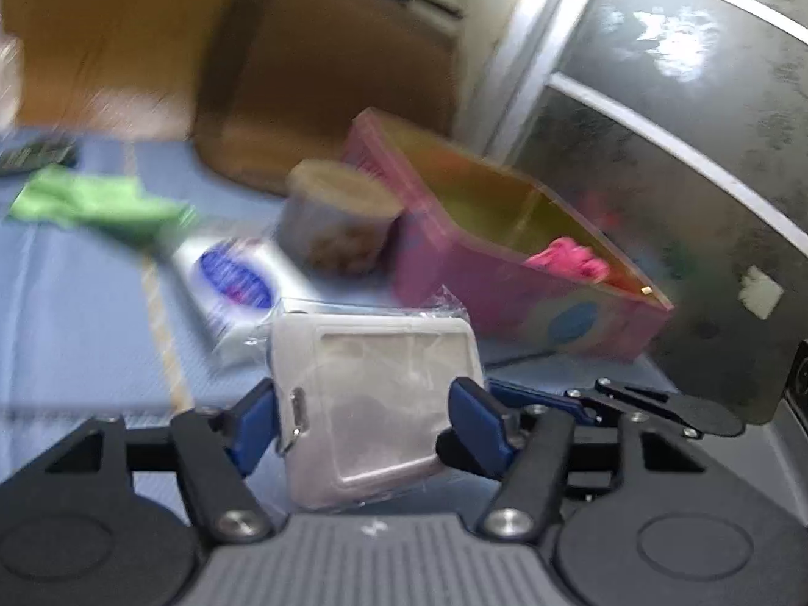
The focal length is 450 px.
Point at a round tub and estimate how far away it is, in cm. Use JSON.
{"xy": [339, 222], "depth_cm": 29.3}
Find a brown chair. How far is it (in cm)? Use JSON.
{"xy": [332, 64], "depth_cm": 49.6}
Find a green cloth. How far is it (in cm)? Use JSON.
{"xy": [88, 203], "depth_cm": 23.9}
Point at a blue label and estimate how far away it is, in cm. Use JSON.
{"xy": [235, 283], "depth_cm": 23.4}
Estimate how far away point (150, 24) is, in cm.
38.3
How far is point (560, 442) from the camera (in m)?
0.080
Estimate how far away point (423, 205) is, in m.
0.303
